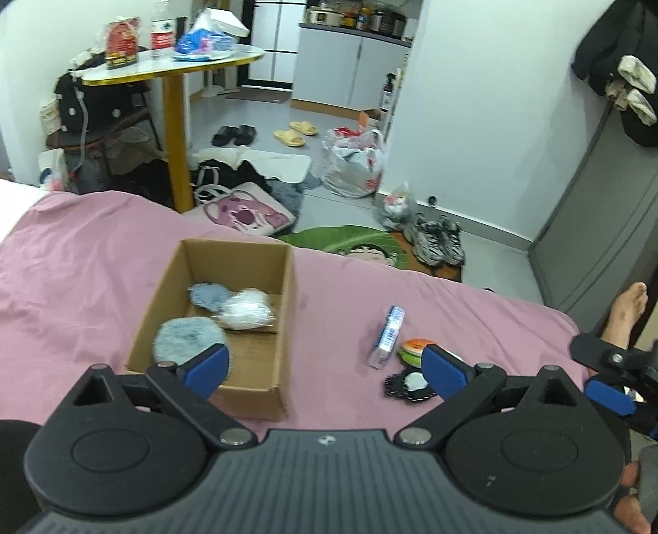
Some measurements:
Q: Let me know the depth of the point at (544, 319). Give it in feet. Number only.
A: 1.6
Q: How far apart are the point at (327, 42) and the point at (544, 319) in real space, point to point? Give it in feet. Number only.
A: 7.6
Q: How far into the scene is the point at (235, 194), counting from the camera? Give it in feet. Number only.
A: 3.8
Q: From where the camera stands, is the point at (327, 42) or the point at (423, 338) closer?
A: point at (423, 338)
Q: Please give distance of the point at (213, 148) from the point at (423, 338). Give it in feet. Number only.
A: 5.4
